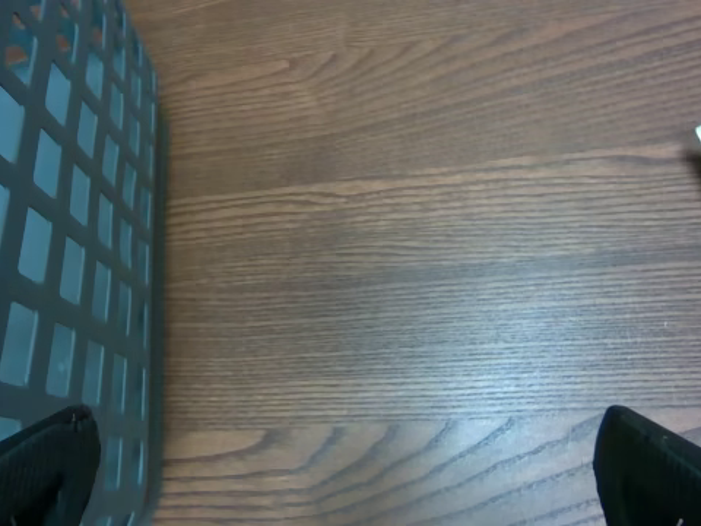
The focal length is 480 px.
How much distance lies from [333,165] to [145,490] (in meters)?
0.227

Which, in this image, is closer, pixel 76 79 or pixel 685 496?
pixel 685 496

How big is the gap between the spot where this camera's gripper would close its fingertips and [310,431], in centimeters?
18.2

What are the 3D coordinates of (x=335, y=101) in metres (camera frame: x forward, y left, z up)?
(0.358, 0.012, 0.122)

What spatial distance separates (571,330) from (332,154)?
193 millimetres

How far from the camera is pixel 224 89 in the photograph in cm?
37.8

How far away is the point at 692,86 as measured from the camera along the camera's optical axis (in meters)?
0.322

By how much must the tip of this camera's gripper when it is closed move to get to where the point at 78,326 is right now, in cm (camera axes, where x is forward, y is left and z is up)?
(8.8, 10.4, 0.9)

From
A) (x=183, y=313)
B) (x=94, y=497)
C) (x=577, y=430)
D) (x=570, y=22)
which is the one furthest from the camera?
(x=570, y=22)

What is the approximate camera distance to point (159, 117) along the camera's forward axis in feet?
1.133

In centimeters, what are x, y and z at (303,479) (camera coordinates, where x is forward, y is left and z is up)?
(25.6, 2.6, -11.8)

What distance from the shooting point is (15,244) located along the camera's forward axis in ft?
0.501

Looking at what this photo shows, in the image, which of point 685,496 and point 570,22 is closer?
point 685,496

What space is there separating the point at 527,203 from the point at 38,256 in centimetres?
26.5

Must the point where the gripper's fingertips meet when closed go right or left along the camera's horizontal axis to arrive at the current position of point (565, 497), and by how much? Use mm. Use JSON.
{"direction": "right", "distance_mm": 111}

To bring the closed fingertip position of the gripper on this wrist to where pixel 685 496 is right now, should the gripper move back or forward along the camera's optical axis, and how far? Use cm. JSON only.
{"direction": "back", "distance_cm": 2.9}

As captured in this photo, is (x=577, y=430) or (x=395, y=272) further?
(x=395, y=272)

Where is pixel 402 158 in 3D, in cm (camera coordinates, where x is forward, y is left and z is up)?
(32.9, -3.6, 7.2)

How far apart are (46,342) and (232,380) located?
0.133 metres

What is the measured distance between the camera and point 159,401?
0.274 m

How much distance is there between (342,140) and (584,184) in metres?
0.164

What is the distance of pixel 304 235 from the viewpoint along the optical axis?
1.033 ft

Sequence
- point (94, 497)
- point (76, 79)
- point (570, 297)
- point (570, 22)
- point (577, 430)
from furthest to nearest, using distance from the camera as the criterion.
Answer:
point (570, 22)
point (570, 297)
point (577, 430)
point (76, 79)
point (94, 497)

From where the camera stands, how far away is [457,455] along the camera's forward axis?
251 millimetres

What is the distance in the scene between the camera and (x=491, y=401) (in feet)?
0.852

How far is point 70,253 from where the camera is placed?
0.187m

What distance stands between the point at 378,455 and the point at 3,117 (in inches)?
9.01
